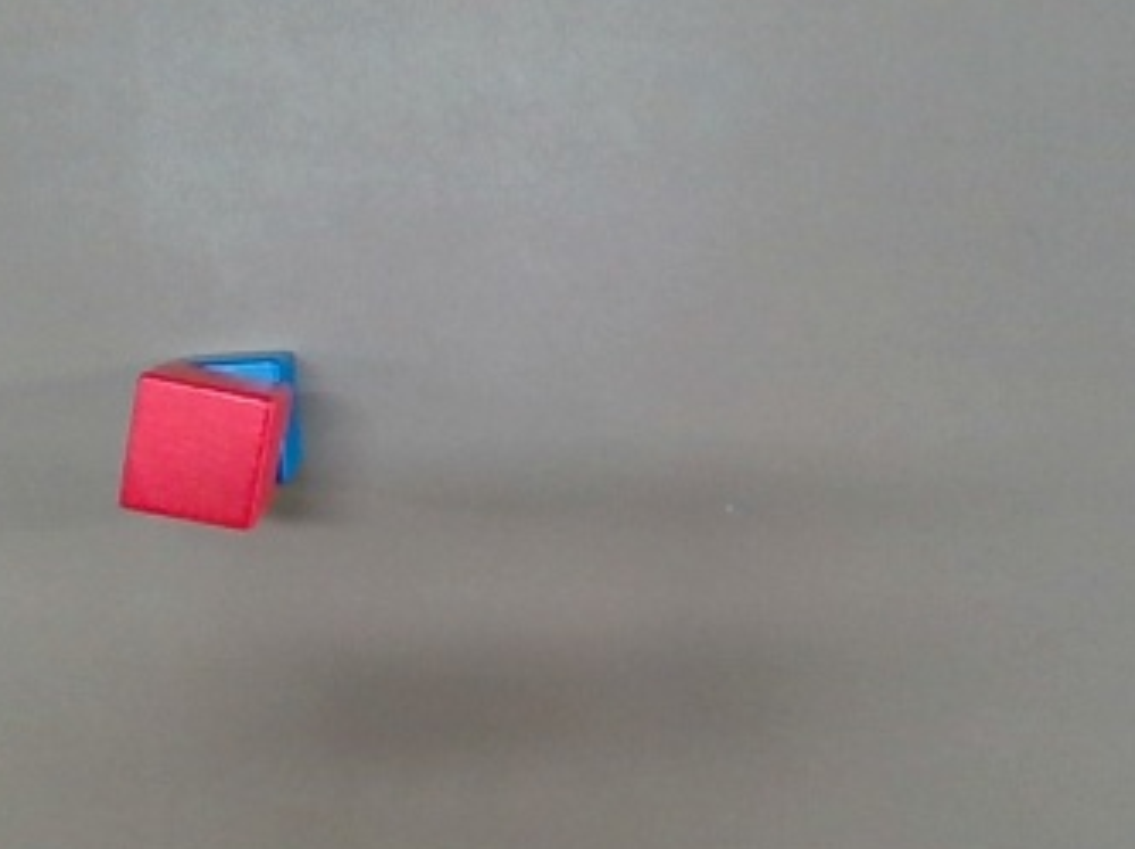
**Question:** Tell me how wide the red block is.
**Answer:** I'd put it at 5.2 cm.

**Question:** In this picture, how far from the camera is the red block?
**Answer:** 46.0 cm from the camera.

